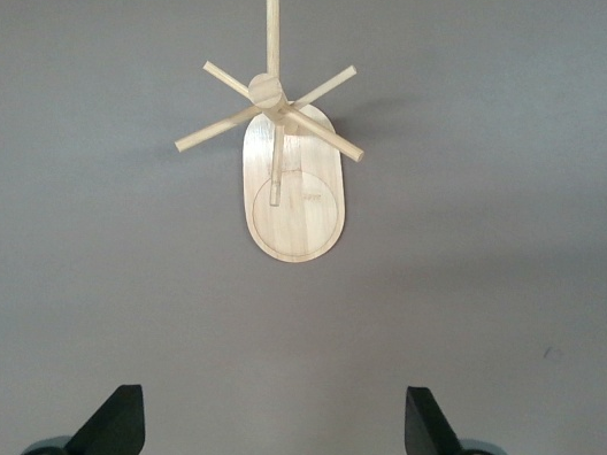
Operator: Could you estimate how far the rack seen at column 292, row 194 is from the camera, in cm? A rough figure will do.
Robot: 62 cm
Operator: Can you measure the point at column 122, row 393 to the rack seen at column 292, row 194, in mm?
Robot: 490 mm
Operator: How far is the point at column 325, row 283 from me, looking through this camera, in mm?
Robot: 644 mm
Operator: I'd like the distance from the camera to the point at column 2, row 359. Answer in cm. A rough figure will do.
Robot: 67 cm
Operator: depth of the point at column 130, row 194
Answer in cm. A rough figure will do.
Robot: 63 cm
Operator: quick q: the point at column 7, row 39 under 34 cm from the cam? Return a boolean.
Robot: False
